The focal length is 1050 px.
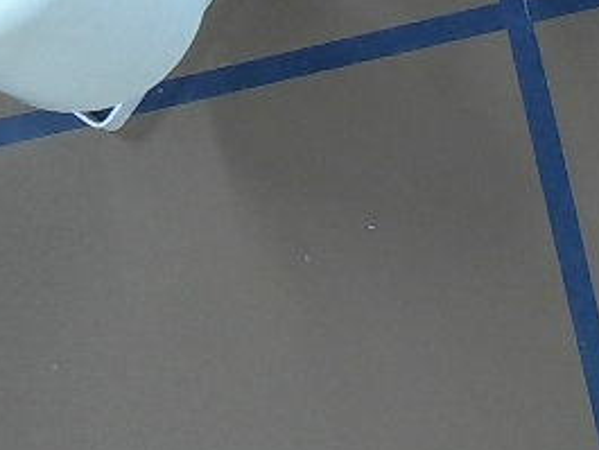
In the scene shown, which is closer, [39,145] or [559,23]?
[559,23]

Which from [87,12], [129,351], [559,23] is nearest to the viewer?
[87,12]

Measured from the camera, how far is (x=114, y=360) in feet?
1.28

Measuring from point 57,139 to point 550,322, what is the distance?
19.0cm

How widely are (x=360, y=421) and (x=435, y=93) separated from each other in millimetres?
120

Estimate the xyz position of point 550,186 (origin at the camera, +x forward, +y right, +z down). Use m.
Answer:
(0.365, 0.089, -0.014)

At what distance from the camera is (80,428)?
392 millimetres

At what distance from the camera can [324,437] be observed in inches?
14.87

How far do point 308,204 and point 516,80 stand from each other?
0.09 meters

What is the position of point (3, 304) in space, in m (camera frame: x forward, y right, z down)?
(0.397, -0.107, 0.029)

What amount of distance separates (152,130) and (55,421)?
0.11 m

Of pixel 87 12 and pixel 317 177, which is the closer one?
pixel 87 12

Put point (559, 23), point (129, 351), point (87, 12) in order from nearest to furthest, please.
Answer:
point (87, 12) < point (559, 23) < point (129, 351)

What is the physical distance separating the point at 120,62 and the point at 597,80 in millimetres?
174

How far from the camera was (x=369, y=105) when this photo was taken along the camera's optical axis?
376mm

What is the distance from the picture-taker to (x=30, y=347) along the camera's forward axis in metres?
0.40

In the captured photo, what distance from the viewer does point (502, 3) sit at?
368mm

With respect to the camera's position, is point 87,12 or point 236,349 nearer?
point 87,12

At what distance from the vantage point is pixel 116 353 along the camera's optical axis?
15.35 inches

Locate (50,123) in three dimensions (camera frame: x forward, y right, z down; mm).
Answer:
(394, -90, -37)

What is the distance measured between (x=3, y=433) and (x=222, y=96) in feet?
0.48

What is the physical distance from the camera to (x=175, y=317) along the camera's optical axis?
386mm

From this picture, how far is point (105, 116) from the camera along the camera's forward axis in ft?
1.28
